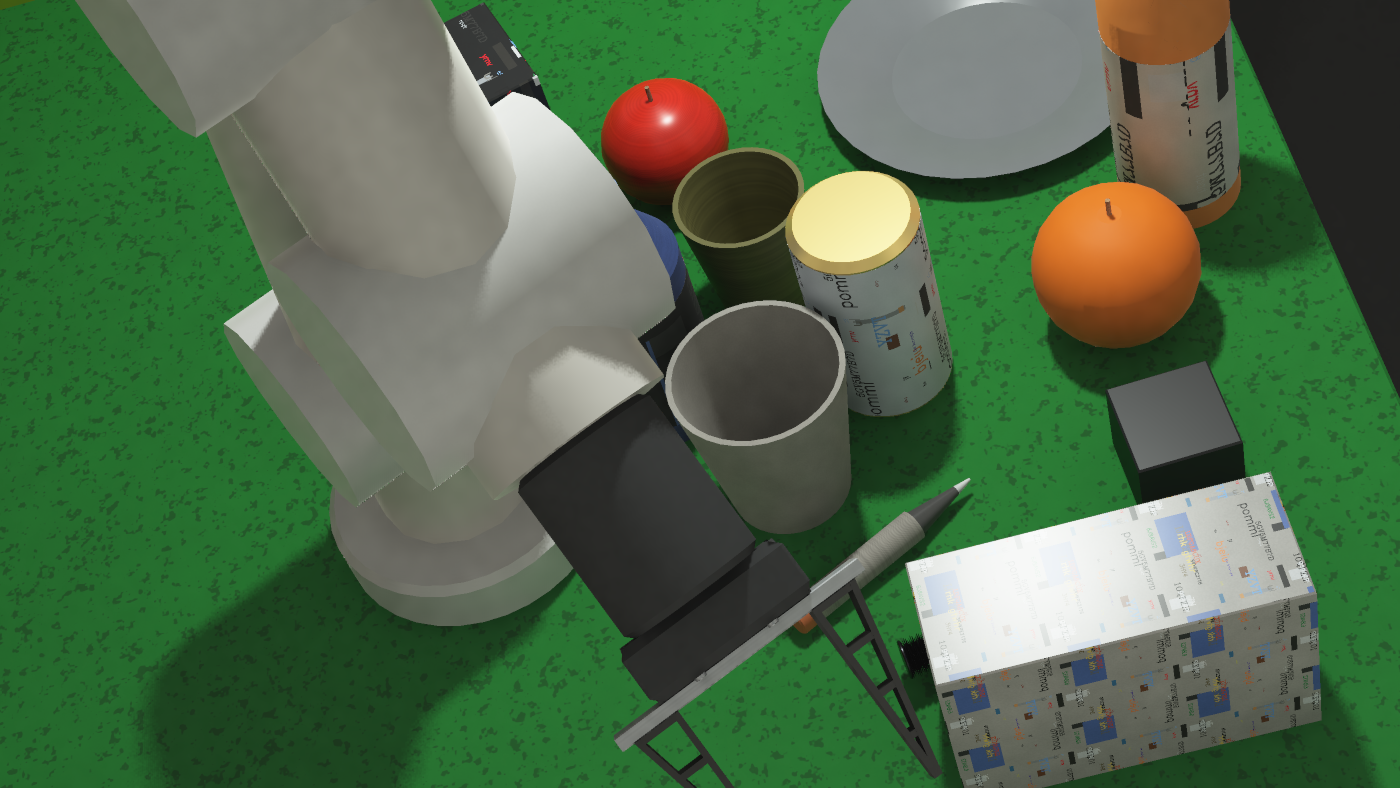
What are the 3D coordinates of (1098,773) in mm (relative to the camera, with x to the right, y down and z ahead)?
(179, 171, 1069)

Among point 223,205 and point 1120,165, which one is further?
point 223,205

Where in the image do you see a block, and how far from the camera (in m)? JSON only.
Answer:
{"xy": [1174, 433], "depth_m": 1.118}

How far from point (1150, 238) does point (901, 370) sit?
5.44 inches

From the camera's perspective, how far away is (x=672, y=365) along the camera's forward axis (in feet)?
3.770

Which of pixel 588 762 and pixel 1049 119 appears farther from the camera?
pixel 1049 119

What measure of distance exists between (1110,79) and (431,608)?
1.413 ft

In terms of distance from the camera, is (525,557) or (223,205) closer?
(525,557)

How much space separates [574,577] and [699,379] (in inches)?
4.81

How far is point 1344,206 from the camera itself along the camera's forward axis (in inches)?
82.54

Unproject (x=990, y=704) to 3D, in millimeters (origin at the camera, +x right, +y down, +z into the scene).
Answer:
(124, 132, 1010)

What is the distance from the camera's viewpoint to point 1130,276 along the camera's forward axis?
3.793 feet

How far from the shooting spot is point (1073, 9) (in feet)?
4.457

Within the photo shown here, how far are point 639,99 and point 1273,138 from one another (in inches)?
13.54

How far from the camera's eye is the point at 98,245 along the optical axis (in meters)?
1.430

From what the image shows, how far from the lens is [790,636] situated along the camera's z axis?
3.777ft

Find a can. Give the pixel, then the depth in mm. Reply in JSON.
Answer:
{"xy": [873, 288], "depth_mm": 1136}

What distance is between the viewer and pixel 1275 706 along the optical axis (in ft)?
3.432

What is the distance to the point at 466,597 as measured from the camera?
1.174 m
